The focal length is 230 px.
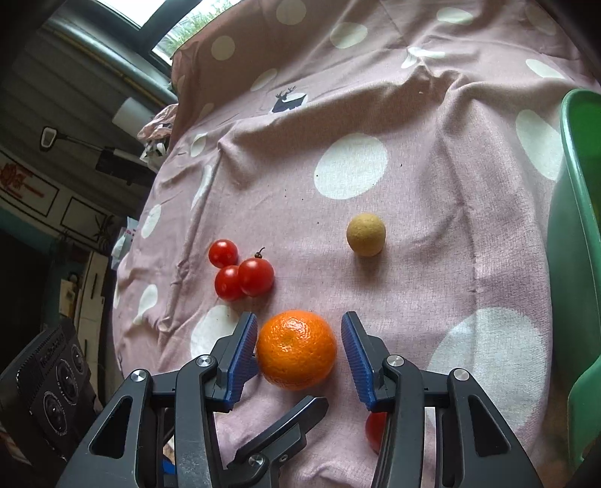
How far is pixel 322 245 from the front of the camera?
17.1 cm

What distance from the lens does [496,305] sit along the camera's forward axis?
80 mm

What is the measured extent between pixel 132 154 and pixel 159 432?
1473mm

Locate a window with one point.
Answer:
(150, 14)

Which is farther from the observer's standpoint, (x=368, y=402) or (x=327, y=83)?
(x=327, y=83)

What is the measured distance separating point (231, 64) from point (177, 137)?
0.836 feet

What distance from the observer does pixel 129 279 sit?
0.345m

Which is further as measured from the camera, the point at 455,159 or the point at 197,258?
the point at 197,258

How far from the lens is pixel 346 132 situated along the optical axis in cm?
19.4

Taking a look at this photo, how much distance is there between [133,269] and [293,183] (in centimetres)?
32.9

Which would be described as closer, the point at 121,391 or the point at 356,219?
the point at 121,391

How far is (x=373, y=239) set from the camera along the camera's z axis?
13.3 centimetres

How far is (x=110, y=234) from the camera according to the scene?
5.505 ft

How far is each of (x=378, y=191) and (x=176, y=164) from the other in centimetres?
43.9

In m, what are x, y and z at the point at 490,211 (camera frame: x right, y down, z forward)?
(0.104, -0.025, 0.093)

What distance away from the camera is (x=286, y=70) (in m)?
0.329

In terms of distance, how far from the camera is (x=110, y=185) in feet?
4.720

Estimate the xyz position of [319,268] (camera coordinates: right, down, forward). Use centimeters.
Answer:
(1.4, 0.7, 16.6)

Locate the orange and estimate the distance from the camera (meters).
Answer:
(296, 349), 0.106 meters
